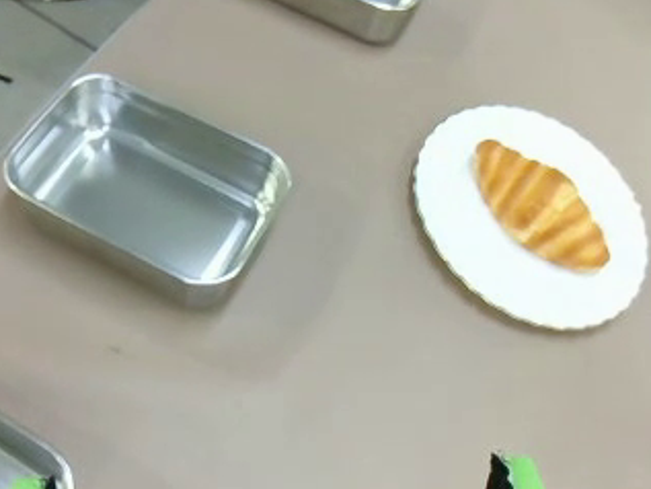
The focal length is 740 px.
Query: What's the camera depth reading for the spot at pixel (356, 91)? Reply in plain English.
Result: Estimated at 665 mm.
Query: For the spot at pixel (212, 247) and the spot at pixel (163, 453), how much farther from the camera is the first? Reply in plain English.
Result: Looks like 82 mm.
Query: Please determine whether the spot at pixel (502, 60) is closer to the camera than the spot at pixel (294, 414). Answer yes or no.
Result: no
